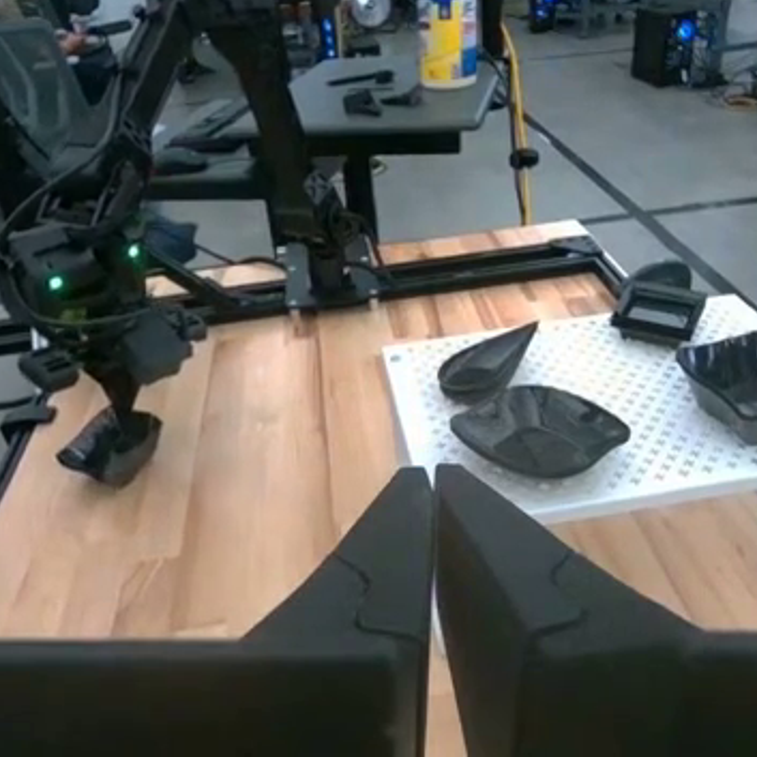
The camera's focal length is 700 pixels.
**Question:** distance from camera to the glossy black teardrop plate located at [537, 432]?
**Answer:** 44.4 cm.

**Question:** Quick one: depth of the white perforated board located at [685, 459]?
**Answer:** 45.0 cm.

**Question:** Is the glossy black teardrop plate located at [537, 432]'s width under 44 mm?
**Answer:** No.

